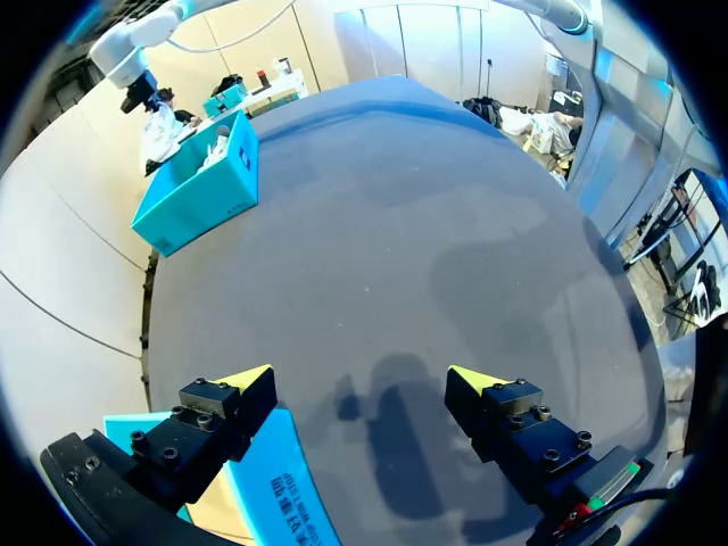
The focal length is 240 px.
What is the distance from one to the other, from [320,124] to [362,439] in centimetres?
76.4

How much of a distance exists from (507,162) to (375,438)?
1.882 ft

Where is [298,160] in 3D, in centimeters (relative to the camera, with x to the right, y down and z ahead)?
(-15.4, -28.8, 52.4)

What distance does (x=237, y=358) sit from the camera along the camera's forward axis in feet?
1.041

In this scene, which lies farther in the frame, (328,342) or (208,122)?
(208,122)

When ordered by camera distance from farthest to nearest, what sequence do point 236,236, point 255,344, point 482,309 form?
point 236,236 → point 255,344 → point 482,309

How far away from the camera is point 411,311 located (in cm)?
31.0

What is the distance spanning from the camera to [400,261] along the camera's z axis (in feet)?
1.140

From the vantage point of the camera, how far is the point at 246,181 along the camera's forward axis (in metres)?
0.437

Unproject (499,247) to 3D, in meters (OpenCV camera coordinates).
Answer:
(0.215, -0.049, 0.329)

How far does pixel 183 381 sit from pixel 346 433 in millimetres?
302

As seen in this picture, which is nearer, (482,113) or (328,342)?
(328,342)

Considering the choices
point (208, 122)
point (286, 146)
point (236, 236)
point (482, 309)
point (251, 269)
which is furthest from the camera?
point (208, 122)

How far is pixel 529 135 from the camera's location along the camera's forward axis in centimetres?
164.3

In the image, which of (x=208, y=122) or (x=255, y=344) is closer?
(x=255, y=344)

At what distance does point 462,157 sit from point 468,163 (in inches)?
0.91

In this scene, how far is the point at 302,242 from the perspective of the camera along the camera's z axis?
396 mm

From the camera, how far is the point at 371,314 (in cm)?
31.7

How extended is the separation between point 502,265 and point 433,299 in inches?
4.81

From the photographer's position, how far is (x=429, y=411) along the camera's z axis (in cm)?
24.8

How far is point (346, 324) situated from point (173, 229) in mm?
456

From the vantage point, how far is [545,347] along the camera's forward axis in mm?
249

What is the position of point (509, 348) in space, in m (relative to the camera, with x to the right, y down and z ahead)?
(0.191, 0.091, 0.261)
